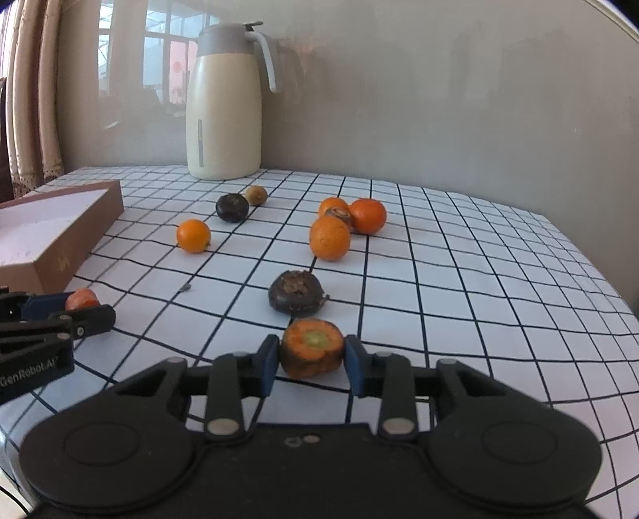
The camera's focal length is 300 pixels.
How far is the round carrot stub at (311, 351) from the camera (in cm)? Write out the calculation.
Real size ≈ 2.8 cm
Opposite edges: (307, 318), (315, 375)
Apparent size = √((315 − 307)² + (375 − 318)²) = 58 px
Depth = focal length × real size / apparent size = 300 × 2.8 / 58 = 14.5 cm
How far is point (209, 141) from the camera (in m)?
0.422
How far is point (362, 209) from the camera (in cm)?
31.1
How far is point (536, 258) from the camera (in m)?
0.317
